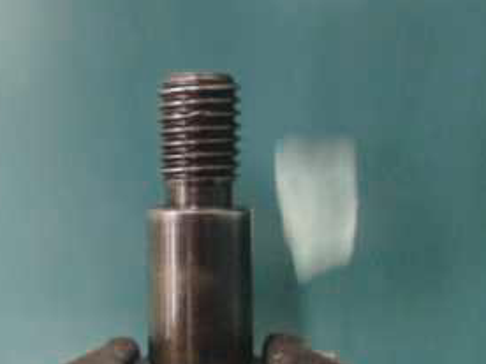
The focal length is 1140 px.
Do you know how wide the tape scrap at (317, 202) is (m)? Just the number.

0.012

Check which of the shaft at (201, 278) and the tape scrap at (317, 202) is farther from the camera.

tape scrap

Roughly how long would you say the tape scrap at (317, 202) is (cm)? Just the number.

2.1

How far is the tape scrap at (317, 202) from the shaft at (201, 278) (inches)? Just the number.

1.3

